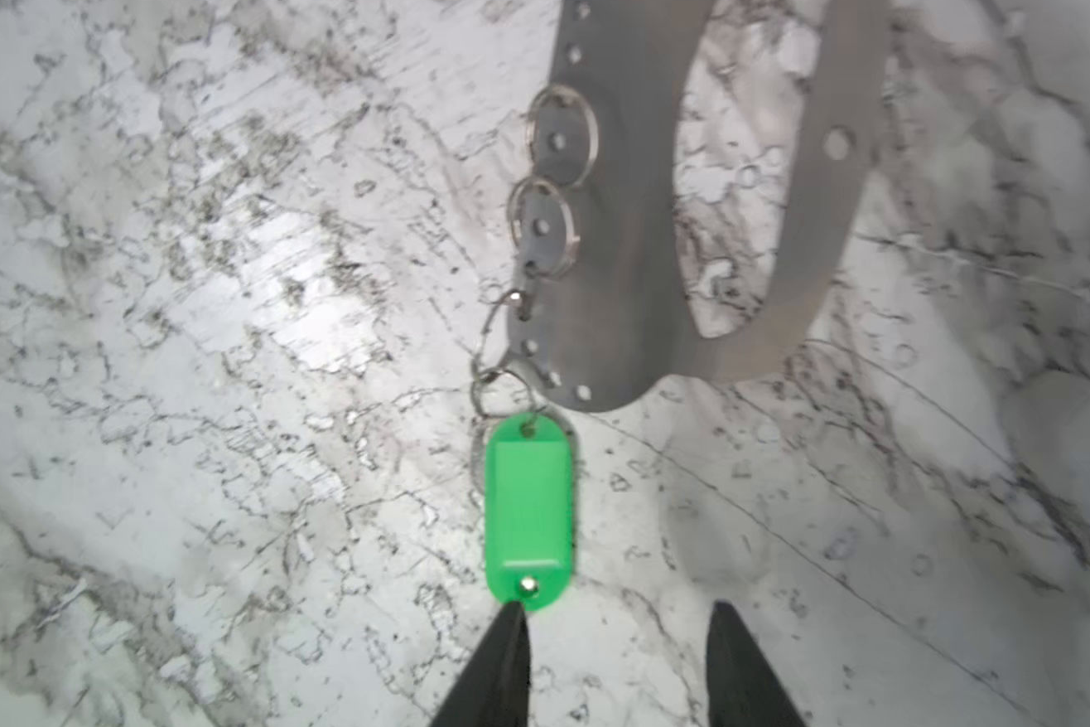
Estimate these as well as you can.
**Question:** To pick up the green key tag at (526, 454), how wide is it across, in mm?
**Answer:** Maybe 22 mm.

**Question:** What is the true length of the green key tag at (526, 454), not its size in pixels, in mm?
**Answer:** Looks like 48 mm.

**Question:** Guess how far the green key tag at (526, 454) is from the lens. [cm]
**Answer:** Looks like 14.2 cm.

